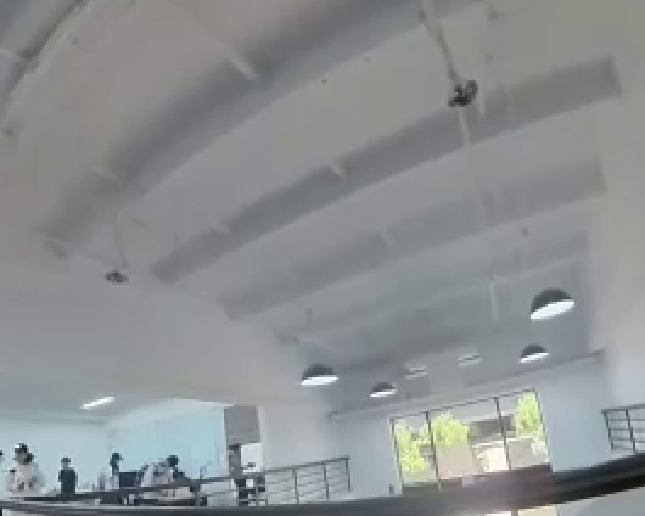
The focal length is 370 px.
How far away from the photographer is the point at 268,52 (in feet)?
8.25

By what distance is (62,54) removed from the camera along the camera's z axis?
1.84 meters

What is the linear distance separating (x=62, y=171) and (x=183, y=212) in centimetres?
131.3

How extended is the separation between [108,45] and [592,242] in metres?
5.98

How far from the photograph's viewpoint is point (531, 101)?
3.18 m

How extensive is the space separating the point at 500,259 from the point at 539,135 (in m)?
2.28

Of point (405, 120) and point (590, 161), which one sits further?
point (590, 161)

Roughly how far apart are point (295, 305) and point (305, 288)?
1.842ft

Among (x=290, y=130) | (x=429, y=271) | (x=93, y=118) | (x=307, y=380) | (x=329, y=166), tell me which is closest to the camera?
(x=93, y=118)

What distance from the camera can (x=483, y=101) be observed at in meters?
3.20

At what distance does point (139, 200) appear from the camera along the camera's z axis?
10.277 feet

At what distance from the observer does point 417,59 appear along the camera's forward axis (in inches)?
109.22

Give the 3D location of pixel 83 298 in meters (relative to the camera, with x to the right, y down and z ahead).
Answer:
(-2.868, 0.356, 3.932)

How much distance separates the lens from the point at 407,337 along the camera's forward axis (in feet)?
20.06

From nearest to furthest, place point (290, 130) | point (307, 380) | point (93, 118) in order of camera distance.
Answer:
point (93, 118), point (290, 130), point (307, 380)

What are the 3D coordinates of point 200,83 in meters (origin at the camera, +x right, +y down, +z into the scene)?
(-0.843, -1.289, 2.595)

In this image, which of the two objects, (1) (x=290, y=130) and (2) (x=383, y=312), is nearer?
(1) (x=290, y=130)

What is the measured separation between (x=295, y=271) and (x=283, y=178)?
192.3 centimetres

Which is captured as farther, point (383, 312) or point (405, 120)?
point (383, 312)

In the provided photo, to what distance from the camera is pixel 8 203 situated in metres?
2.84

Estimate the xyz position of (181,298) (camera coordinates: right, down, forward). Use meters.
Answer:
(-2.035, 0.521, 5.082)

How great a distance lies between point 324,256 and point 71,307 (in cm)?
334.4

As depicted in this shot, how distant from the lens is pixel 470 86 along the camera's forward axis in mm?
2012
